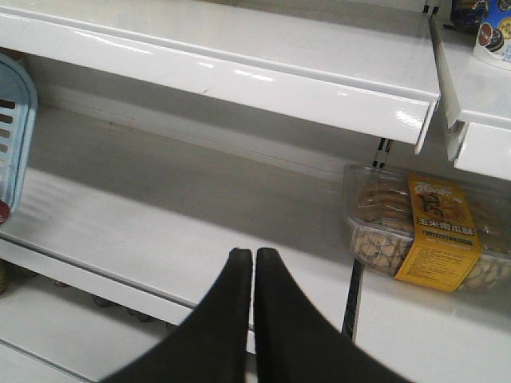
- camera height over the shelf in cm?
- 38.6 cm
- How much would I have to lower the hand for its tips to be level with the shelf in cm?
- 29.4 cm
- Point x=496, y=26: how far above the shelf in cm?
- 32.3 cm
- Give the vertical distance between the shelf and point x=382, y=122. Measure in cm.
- 27.5 cm
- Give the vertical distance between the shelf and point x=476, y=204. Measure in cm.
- 8.4 cm
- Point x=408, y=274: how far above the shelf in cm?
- 2.3 cm
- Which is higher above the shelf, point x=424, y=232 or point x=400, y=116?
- Point x=400, y=116
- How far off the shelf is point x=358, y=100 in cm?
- 28.6 cm
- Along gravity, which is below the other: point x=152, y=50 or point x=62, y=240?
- Point x=62, y=240
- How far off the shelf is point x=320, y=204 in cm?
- 0.0 cm
